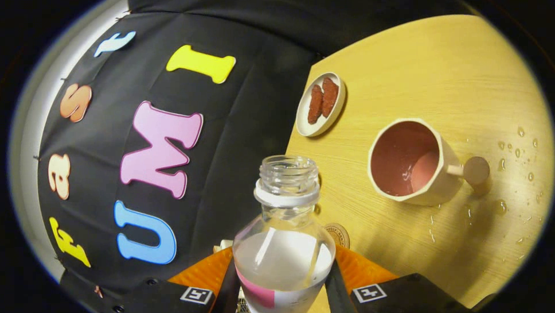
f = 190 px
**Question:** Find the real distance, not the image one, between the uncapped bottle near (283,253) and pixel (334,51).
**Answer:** 41.9 in

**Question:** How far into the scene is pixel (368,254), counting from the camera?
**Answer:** 8.9 in

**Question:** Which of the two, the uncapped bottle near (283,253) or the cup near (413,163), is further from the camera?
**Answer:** the cup

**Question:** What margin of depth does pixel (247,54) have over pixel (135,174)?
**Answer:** 6.2 in

